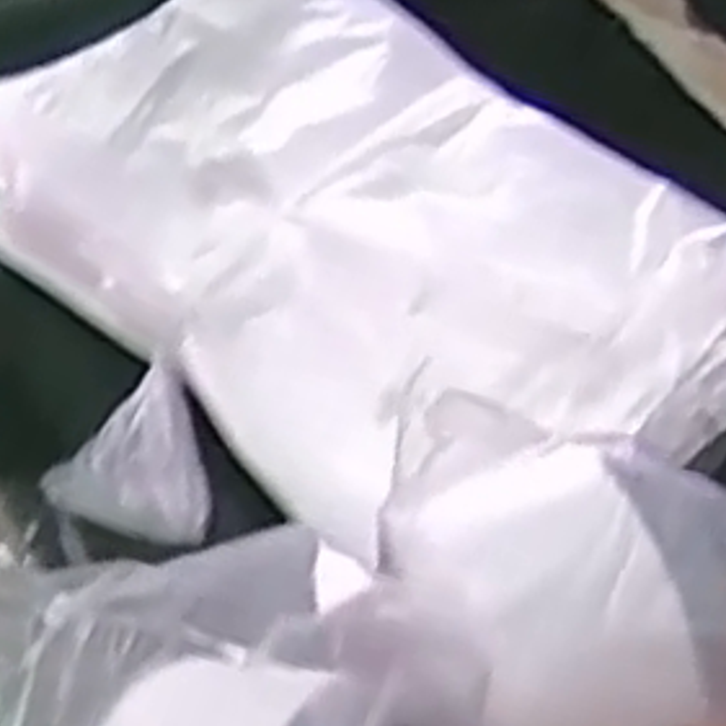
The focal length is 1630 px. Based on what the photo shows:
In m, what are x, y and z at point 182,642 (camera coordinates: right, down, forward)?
(-0.033, 0.050, 0.300)

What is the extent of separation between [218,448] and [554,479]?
0.177 metres

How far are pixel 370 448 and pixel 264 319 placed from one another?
2.01 inches

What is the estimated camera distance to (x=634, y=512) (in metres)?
0.298

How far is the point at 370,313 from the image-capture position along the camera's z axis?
1.555ft

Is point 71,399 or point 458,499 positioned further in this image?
point 71,399

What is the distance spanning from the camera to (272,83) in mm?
536

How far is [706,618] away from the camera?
28.1cm

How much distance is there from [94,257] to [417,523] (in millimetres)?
207

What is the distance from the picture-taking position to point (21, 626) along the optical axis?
0.311 m

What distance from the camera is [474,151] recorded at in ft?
1.692

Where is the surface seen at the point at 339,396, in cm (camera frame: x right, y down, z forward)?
(-0.7, 0.9, 46.3)

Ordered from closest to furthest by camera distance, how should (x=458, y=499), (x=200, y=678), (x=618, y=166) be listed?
(x=200, y=678)
(x=458, y=499)
(x=618, y=166)

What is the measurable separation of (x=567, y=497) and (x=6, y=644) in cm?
10.8

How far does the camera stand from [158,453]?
0.484 meters

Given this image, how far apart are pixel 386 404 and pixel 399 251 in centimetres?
5.0

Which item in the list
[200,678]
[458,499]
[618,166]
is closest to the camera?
[200,678]

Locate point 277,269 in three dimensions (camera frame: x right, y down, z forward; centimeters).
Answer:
(-2.5, -2.8, 48.6)

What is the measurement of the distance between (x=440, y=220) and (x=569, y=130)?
0.062 m

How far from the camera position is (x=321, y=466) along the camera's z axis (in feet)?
1.516

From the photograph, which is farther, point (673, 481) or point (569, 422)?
point (569, 422)

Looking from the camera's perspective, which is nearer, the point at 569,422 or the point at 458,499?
the point at 458,499

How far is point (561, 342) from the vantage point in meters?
0.469
